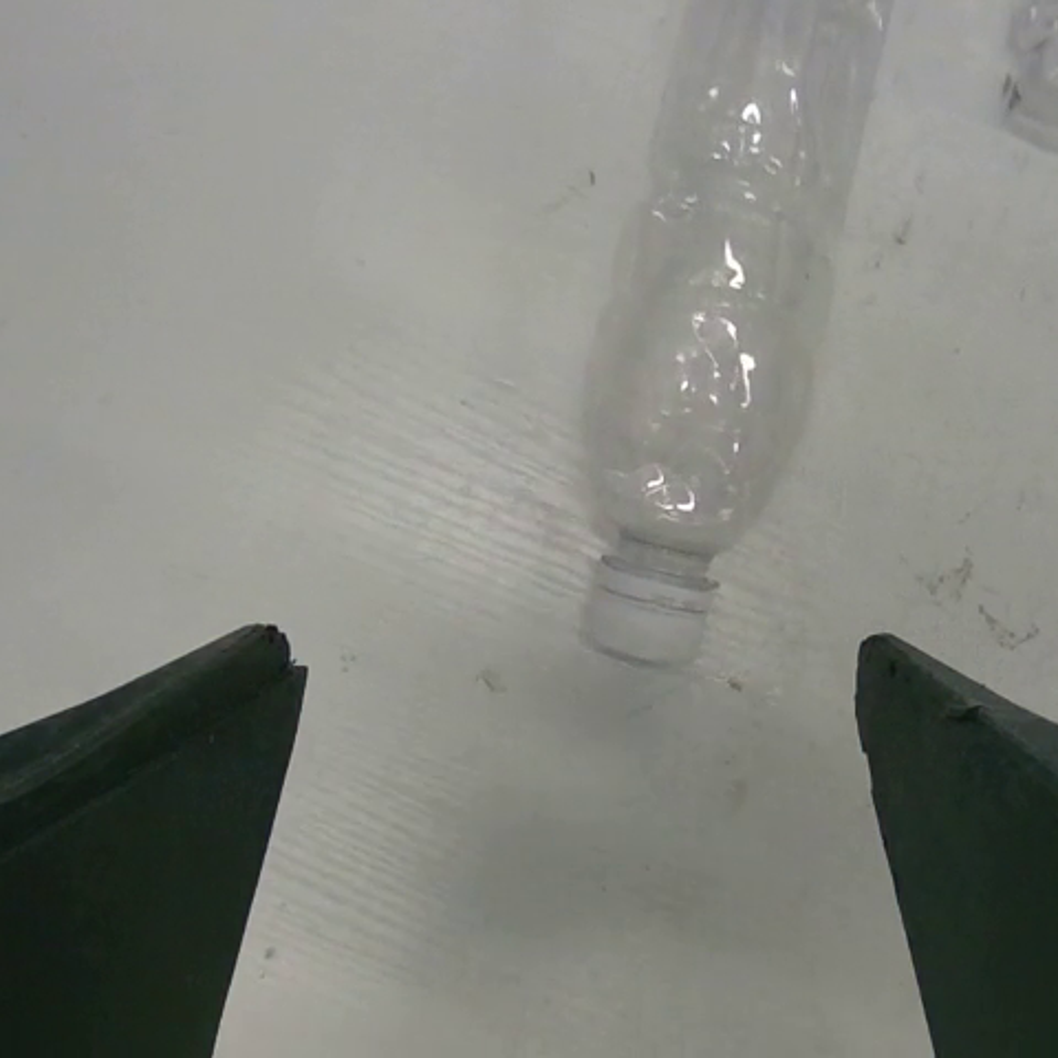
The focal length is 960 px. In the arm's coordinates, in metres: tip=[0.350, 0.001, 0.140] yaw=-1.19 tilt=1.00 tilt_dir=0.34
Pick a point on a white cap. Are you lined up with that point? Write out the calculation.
White cap: pixel (644, 616)
Spot straight below the gripper: (558, 647)
Gap right in the picture ~ 0.025 m
Gap up in the picture ~ 0.009 m
Picture right, in the arm's axes = (cos(yaw), sin(yaw)) = (cos(-1.19), sin(-1.19)) = (0.372, -0.928)
Picture up, in the arm's axes = (-sin(yaw), cos(yaw)) = (0.928, 0.372)
Move = gap right * picture right + gap up * picture up = 0.025 * (0.372, -0.928) + 0.009 * (0.928, 0.372) = (0.018, -0.020) m
Target = tip + move = (0.350, 0.001) + (0.018, -0.020) = (0.368, -0.019) m
Length of the move = sqrt(0.018**2 + (-0.020)**2) = 0.027 m
Lined up (within 0.02 m)? 0.027 >= 0.02, so no
